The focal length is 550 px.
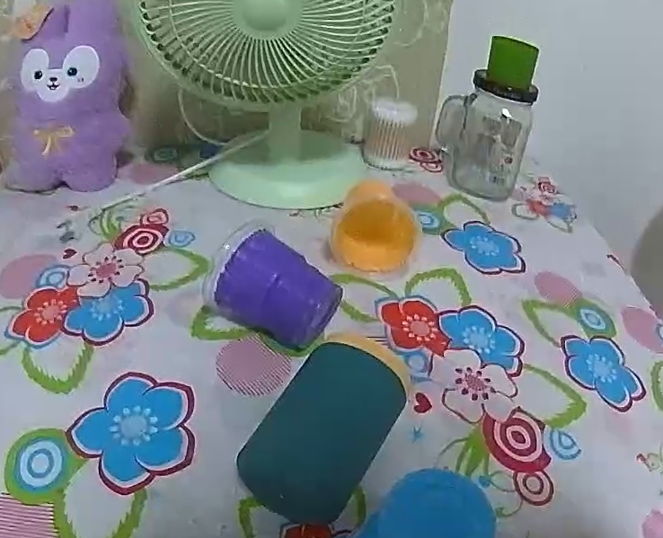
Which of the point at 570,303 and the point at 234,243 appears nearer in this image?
the point at 234,243

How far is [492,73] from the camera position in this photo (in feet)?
1.869

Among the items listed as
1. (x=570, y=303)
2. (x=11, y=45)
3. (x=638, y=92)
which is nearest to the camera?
(x=570, y=303)

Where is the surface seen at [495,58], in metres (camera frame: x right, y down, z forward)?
(0.180, -0.239, 0.561)

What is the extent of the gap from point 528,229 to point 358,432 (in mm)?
391

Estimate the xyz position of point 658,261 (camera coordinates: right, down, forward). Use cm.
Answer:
(62.5, -5.4, 93.5)

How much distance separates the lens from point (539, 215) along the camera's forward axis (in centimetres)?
63.3

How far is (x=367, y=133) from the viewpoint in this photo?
662mm

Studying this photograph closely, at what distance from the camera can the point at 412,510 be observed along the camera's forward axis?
222mm

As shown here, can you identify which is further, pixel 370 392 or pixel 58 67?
pixel 58 67

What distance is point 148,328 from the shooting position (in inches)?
16.16

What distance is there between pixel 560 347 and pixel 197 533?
13.03 inches

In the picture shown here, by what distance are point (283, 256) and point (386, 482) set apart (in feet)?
0.564

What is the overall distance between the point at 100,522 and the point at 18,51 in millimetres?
524

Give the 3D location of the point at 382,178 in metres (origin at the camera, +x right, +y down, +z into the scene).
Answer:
(0.060, -0.109, 0.647)

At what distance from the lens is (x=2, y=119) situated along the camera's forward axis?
59.9 centimetres

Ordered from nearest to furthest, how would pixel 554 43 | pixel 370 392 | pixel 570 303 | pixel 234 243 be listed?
pixel 370 392 → pixel 234 243 → pixel 570 303 → pixel 554 43

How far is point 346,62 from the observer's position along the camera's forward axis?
460 mm

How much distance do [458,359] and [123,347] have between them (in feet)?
0.841

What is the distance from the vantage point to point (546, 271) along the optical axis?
21.02 inches

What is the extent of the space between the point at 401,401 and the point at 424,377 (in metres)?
0.071

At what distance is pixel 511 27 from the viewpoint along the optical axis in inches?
25.99

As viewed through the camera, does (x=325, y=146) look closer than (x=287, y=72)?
No
